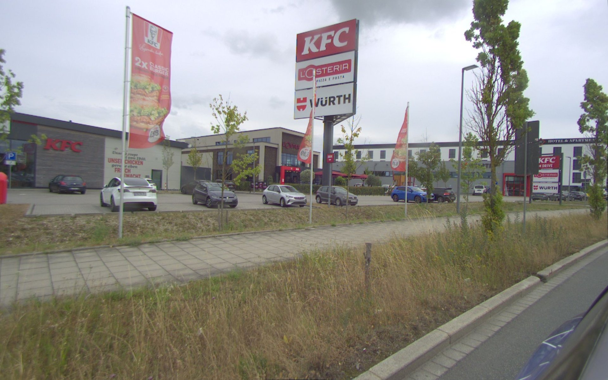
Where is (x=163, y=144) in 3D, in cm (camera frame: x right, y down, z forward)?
(-1391, -408, 3212)

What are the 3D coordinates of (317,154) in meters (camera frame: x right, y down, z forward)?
(3.18, -5.62, 57.14)

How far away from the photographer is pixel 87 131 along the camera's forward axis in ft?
101

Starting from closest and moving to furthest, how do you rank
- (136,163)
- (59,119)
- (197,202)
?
1. (197,202)
2. (59,119)
3. (136,163)

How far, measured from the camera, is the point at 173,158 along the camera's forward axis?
38.3 meters

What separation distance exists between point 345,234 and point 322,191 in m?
16.6

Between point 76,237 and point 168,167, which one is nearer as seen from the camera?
point 76,237

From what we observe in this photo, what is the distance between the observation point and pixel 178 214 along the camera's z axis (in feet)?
49.0

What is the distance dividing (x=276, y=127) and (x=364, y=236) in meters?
41.8

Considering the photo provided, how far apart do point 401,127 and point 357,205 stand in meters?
6.43

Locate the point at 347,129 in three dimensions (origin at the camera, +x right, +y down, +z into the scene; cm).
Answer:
(252, -290, 1683)

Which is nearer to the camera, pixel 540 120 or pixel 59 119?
pixel 540 120

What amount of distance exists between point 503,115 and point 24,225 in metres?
15.3

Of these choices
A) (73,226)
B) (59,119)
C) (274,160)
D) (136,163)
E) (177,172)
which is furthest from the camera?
(274,160)

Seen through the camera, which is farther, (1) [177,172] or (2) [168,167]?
(1) [177,172]

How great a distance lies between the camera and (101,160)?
1258 inches

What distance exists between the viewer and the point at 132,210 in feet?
50.9

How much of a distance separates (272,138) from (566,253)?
44.6 metres

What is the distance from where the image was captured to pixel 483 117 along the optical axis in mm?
7891

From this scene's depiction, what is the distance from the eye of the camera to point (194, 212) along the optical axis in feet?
51.5

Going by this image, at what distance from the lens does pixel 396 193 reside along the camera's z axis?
1227 inches

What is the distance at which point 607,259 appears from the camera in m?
6.74

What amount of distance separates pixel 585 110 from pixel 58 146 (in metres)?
38.4
